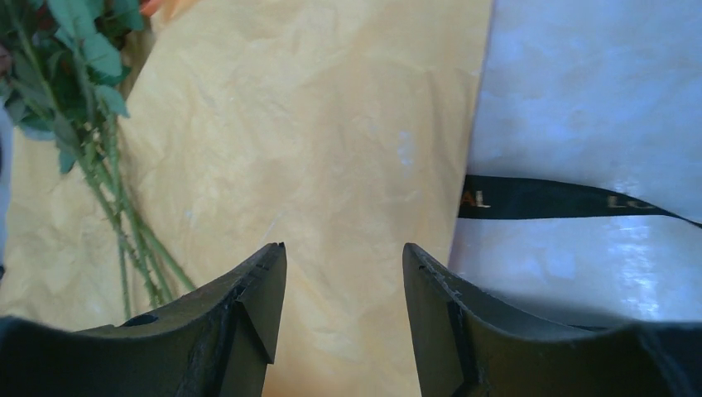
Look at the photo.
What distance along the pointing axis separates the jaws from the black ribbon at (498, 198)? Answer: Approximately 44 mm.
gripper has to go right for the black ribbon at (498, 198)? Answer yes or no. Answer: Yes.
